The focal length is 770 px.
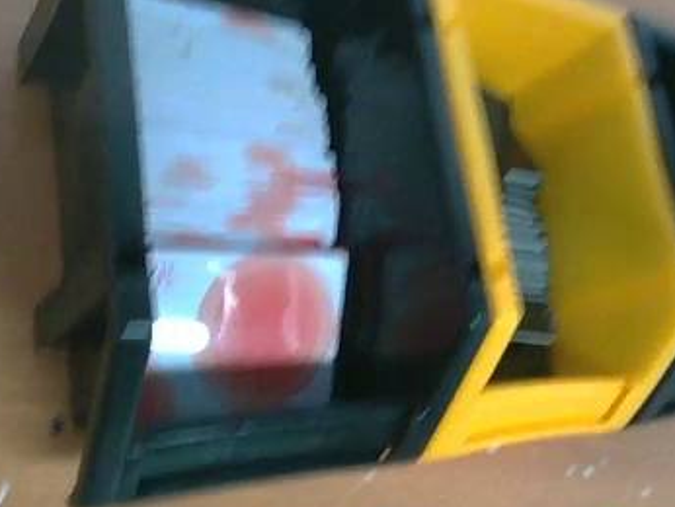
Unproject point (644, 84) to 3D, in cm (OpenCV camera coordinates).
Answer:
(13.3, -7.3, 33.5)

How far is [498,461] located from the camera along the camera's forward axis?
32.8 centimetres

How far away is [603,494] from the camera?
0.36 m

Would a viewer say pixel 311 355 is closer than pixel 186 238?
No

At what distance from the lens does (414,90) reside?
0.26 m

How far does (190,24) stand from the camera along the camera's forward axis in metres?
0.27

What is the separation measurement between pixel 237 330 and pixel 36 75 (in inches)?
4.13

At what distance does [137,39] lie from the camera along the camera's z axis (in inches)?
10.13

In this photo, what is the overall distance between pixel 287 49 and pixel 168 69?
0.173 feet

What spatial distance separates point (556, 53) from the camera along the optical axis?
34.8cm

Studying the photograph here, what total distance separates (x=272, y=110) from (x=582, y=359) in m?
0.17

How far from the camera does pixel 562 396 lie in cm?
29.8

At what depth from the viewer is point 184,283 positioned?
23.6 centimetres

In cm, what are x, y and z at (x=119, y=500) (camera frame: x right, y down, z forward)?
(-5.8, 6.6, 20.0)

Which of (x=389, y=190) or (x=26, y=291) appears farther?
(x=389, y=190)

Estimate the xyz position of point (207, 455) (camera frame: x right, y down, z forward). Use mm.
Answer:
(-37, 57, 212)

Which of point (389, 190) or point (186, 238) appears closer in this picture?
point (186, 238)

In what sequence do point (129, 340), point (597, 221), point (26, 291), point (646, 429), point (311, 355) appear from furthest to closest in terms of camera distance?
point (646, 429) → point (597, 221) → point (311, 355) → point (26, 291) → point (129, 340)

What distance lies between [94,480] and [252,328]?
2.97 inches

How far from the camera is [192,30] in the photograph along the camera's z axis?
271 millimetres

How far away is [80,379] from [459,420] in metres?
0.12

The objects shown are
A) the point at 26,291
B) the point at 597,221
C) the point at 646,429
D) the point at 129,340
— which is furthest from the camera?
the point at 646,429

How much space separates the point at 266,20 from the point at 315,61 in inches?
0.94
